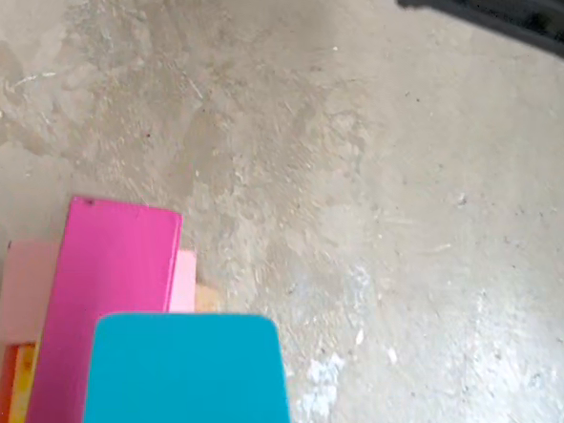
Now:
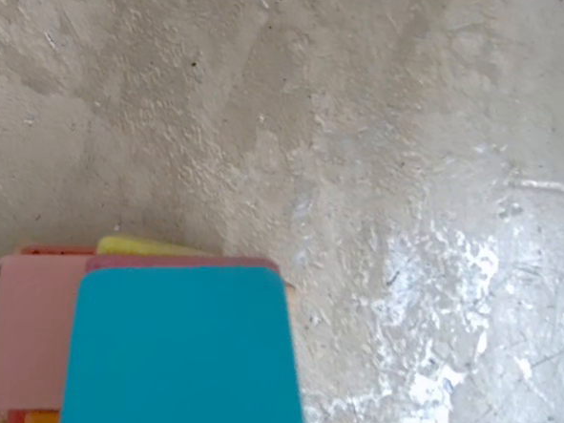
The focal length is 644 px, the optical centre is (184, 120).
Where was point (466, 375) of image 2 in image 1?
[348, 361]
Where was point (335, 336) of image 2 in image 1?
hidden
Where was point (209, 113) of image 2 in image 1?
[159, 169]
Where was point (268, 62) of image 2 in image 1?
[202, 134]
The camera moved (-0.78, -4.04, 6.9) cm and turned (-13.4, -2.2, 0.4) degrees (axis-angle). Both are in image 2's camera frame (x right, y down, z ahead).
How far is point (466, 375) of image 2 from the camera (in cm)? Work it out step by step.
Match in image 1: (348, 361)
Lens distortion: small, but non-square pixels can throw off triangulation
Depth by eye ≈ 17.7 cm
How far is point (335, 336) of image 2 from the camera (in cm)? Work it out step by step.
Match in image 1: hidden, so can't triangulate
Depth by eye ≈ 17.9 cm
